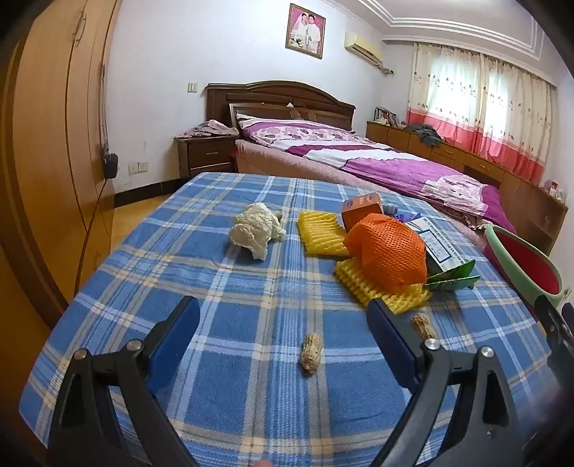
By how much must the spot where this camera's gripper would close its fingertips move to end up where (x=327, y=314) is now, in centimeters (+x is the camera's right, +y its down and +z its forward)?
(3.5, 2.8, 3.9)

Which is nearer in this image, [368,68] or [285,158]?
[285,158]

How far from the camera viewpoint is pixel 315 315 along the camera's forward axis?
0.551 feet

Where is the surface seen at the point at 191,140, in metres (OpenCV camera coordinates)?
(-0.692, -0.711, 1.413)

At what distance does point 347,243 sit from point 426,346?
0.162m

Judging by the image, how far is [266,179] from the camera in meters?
0.458

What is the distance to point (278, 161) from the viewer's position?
1.295m

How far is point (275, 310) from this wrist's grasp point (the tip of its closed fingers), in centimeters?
4.6

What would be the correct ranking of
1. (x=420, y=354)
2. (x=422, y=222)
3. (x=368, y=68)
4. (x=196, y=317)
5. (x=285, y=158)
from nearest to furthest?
1. (x=420, y=354)
2. (x=196, y=317)
3. (x=422, y=222)
4. (x=285, y=158)
5. (x=368, y=68)

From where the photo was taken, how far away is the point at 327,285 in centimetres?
20.0

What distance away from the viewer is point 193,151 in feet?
4.808

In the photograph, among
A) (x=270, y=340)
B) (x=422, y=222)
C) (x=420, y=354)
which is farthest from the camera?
(x=422, y=222)

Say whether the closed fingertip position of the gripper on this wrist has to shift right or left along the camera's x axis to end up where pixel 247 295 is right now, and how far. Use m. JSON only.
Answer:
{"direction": "left", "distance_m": 0.031}

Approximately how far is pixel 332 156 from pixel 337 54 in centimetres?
222.7

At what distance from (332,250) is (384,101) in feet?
13.164

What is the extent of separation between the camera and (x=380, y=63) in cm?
247.8

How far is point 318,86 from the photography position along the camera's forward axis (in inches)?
87.61

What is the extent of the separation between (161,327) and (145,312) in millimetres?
98

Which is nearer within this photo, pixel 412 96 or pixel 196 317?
pixel 196 317

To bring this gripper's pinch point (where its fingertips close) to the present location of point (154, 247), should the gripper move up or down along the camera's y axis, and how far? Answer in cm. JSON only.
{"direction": "up", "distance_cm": 2.4}

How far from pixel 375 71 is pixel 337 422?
4059mm

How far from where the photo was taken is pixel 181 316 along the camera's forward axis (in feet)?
0.287

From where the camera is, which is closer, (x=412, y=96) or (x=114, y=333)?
(x=114, y=333)

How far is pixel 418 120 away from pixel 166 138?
340.0 centimetres

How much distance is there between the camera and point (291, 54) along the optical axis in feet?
5.905

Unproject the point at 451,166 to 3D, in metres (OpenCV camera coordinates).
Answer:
(2.245, -0.955, 2.230)

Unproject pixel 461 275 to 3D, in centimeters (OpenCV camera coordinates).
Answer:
(18.2, 3.9, 17.2)
